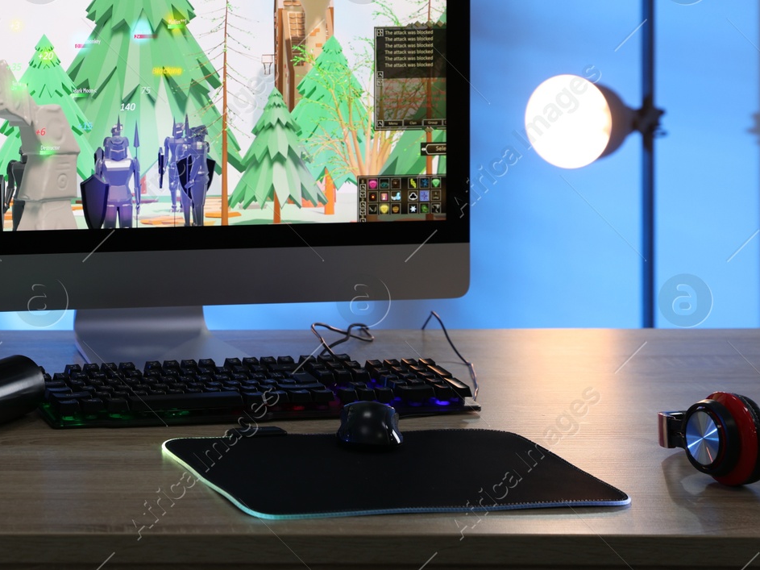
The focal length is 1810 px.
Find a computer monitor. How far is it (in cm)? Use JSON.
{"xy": [176, 106], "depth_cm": 206.9}
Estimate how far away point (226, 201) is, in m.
2.086
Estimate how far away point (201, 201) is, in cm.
207.9
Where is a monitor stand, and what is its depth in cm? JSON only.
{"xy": [147, 335], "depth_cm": 210.9}
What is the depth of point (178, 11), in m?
2.066
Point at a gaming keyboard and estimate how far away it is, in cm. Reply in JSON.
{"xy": [247, 389], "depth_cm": 187.0}
